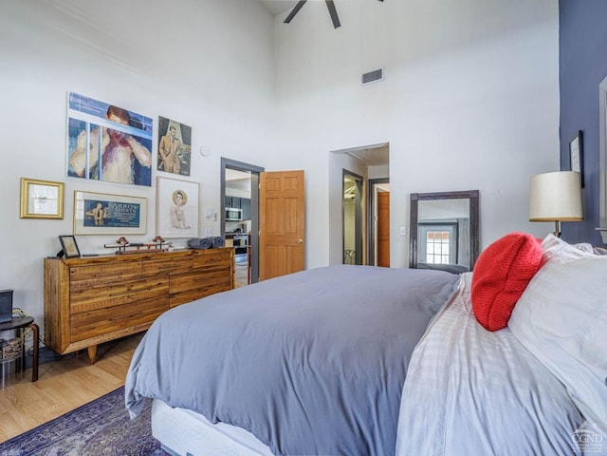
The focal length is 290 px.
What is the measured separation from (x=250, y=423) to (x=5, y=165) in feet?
9.13

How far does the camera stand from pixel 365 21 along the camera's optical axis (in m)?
4.20

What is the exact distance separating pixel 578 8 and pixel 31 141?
4.73 m

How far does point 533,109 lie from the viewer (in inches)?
125

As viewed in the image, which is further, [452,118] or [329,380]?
[452,118]

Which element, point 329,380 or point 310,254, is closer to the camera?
point 329,380

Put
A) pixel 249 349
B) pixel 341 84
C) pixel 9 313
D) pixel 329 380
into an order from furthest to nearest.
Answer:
pixel 341 84, pixel 9 313, pixel 249 349, pixel 329 380

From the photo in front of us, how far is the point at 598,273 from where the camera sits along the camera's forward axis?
74 centimetres

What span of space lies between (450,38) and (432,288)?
11.6 feet

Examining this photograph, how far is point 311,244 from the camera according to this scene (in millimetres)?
4715

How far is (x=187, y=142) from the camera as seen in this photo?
12.1 feet

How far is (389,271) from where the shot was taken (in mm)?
2383

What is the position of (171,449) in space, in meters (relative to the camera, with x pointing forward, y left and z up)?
(1.38, 0.64, -1.06)

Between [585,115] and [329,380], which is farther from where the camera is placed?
[585,115]

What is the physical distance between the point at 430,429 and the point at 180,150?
3728 mm

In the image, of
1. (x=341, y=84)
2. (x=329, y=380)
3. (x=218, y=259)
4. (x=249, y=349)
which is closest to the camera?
(x=329, y=380)

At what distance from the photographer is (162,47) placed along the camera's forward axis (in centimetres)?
344

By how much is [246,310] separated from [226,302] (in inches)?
7.1

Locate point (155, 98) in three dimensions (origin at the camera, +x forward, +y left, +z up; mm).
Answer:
(3346, 1730, 1509)

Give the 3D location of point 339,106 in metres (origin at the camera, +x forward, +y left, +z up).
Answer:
(4.45, -0.55, 1.87)

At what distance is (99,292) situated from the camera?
2418 millimetres

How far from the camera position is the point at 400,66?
155 inches

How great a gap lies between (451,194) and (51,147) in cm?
419
